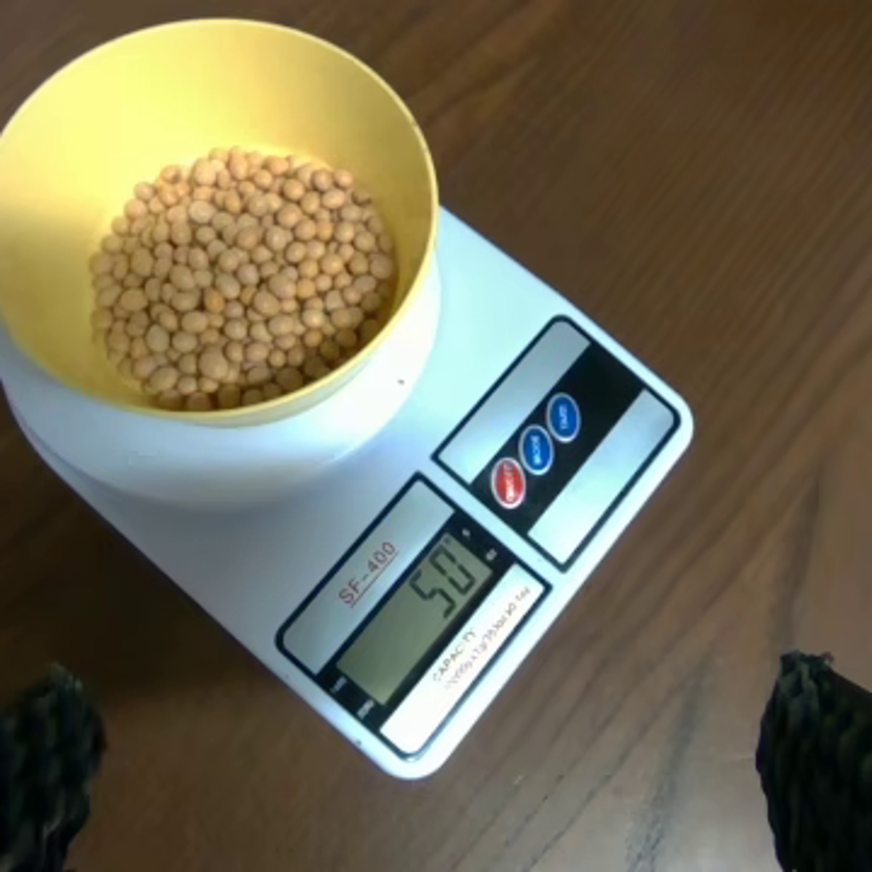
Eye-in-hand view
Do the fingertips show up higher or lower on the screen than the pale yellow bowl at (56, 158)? In the camera image, the fingertips appear lower than the pale yellow bowl at (56, 158).
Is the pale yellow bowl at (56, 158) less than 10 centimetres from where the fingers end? no
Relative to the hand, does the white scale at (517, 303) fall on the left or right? Measured against the claw, the white scale at (517, 303) lies right.
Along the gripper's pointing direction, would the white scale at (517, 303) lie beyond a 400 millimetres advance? no
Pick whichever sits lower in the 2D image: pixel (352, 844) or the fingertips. In the 2D image, pixel (352, 844) appears lower than the fingertips.
